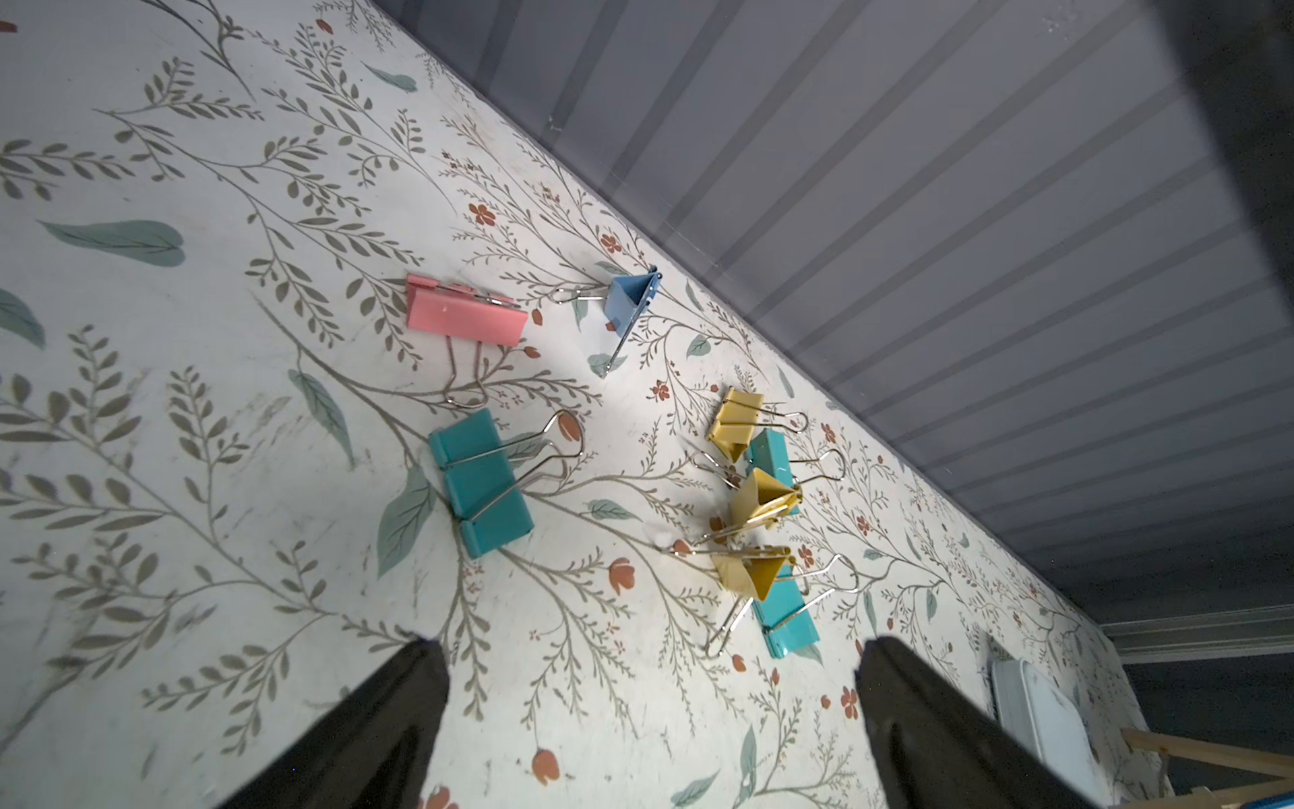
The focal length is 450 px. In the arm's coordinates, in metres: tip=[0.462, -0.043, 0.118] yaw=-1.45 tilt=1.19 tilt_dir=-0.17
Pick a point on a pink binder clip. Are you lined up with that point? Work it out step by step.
Pink binder clip: at (451, 310)
Where the gripper would land if it went straight down: (484, 701)
Gap right in the image ≈ -0.052 m
Gap up in the image ≈ 0.137 m
Image right, in the arm's axes = (cos(yaw), sin(yaw)) = (cos(-1.45), sin(-1.45)) = (0.121, -0.993)
Image up, in the arm's axes = (-sin(yaw), cos(yaw)) = (0.993, 0.121)
Move = gap right * image right + gap up * image up = -0.052 * (0.121, -0.993) + 0.137 * (0.993, 0.121) = (0.130, 0.068) m
Target = tip + move = (0.462, -0.043) + (0.130, 0.068) = (0.592, 0.025) m
Distance to move = sqrt(0.130^2 + 0.068^2) = 0.147 m
Lined up (within 0.02 m)? 0.147 >= 0.02, so no
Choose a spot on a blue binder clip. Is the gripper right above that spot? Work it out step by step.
Blue binder clip: at (482, 487)
Where the gripper would land if it went straight down: (484, 701)
Gap right in the image ≈ -0.020 m
Gap up in the image ≈ 0.067 m
Image right, in the arm's axes = (cos(yaw), sin(yaw)) = (cos(-1.45), sin(-1.45)) = (0.121, -0.993)
Image up, in the arm's axes = (-sin(yaw), cos(yaw)) = (0.993, 0.121)
Move = gap right * image right + gap up * image up = -0.020 * (0.121, -0.993) + 0.067 * (0.993, 0.121) = (0.064, 0.028) m
Target = tip + move = (0.462, -0.043) + (0.064, 0.028) = (0.526, -0.015) m
Distance to move = sqrt(0.064^2 + 0.028^2) = 0.070 m
Lined up (within 0.02 m)? 0.070 >= 0.02, so no
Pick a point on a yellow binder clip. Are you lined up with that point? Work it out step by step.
Yellow binder clip: at (734, 423)
Where the gripper would land if it went straight down: (484, 701)
Gap right in the image ≈ 0.129 m
Gap up in the image ≈ 0.151 m
Image right, in the arm's axes = (cos(yaw), sin(yaw)) = (cos(-1.45), sin(-1.45)) = (0.121, -0.993)
Image up, in the arm's axes = (-sin(yaw), cos(yaw)) = (0.993, 0.121)
Move = gap right * image right + gap up * image up = 0.129 * (0.121, -0.993) + 0.151 * (0.993, 0.121) = (0.166, -0.110) m
Target = tip + move = (0.462, -0.043) + (0.166, -0.110) = (0.628, -0.153) m
Distance to move = sqrt(0.166^2 + (-0.110)^2) = 0.199 m
Lined up (within 0.02 m)? 0.199 >= 0.02, so no
